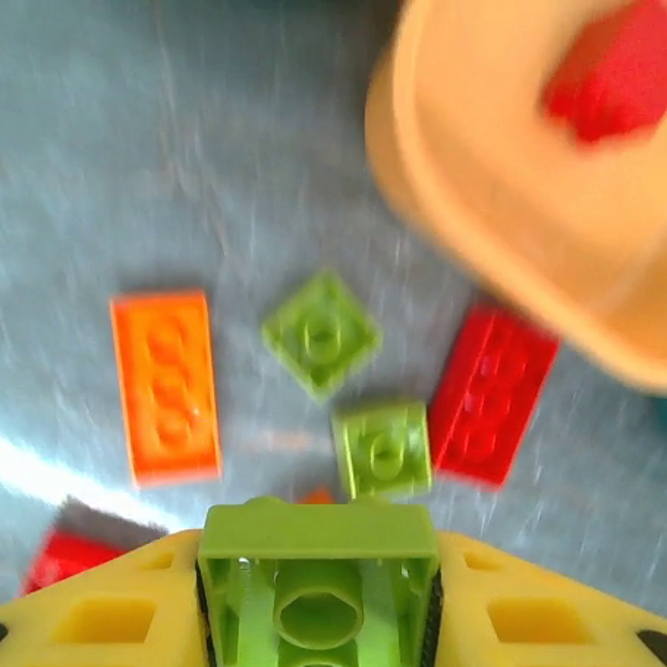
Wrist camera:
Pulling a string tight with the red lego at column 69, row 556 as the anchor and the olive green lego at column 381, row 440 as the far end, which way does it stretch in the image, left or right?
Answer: right
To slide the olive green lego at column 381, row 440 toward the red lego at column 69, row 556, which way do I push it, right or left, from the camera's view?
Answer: left
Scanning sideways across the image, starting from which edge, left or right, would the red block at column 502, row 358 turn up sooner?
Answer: right
